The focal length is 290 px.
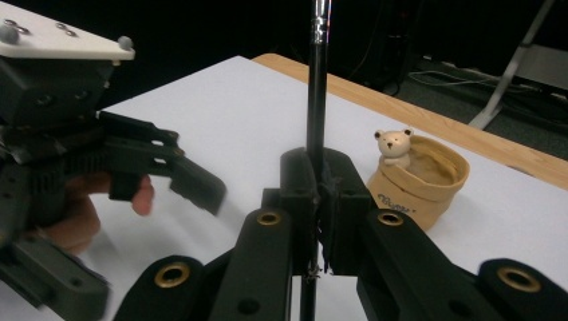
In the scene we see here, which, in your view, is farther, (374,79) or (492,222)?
(374,79)

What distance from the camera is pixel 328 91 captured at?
1.851ft

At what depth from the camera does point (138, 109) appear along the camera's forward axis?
48.3 centimetres

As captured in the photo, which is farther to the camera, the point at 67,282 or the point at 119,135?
the point at 119,135

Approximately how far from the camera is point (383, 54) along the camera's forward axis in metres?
1.582

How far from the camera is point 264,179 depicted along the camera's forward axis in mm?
361

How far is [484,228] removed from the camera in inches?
12.08

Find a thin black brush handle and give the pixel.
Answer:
(318,100)

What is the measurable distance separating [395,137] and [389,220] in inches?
8.07

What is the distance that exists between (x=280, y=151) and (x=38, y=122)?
277mm

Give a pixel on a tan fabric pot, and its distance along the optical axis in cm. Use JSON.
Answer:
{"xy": [418, 183], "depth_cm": 25.7}

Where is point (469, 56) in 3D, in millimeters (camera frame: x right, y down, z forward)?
(1229, -684, 1909)

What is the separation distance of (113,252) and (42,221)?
0.130m

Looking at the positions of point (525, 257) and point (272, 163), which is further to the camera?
point (272, 163)

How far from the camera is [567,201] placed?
334mm

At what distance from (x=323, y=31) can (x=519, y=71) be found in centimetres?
172.5

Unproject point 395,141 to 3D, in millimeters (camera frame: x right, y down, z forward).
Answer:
(100, -17, 259)

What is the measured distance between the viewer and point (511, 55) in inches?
68.65

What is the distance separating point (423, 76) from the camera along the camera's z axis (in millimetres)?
1911
